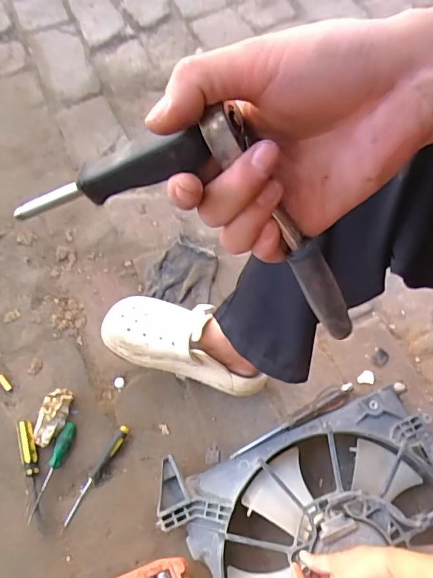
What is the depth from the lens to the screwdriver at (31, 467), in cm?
65.3
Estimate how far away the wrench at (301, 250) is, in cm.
23.6
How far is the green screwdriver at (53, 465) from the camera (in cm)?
65.0
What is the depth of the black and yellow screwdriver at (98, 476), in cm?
65.5
